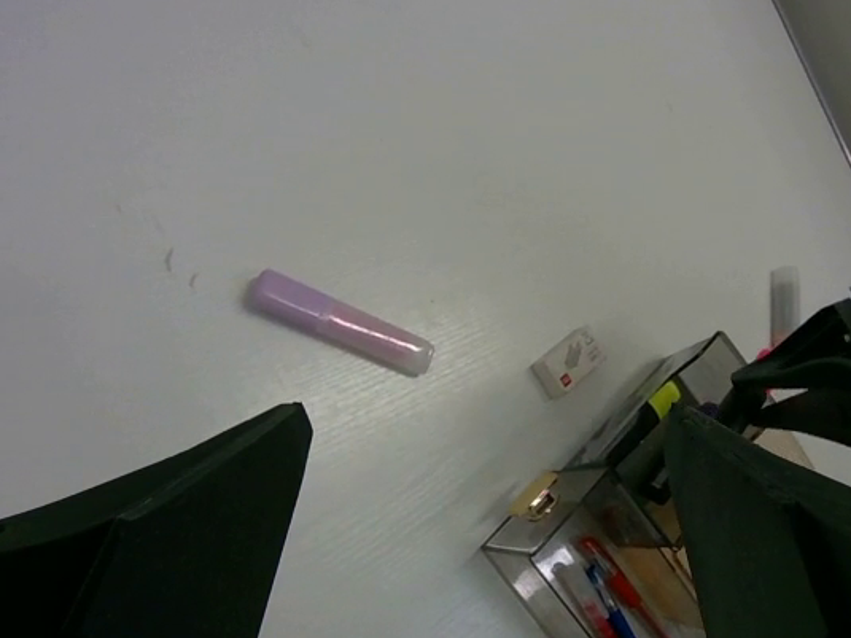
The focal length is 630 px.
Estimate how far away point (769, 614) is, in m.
0.090
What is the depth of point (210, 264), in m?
0.366
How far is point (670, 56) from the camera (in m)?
0.631
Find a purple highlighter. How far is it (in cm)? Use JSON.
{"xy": [277, 295], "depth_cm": 36.6}
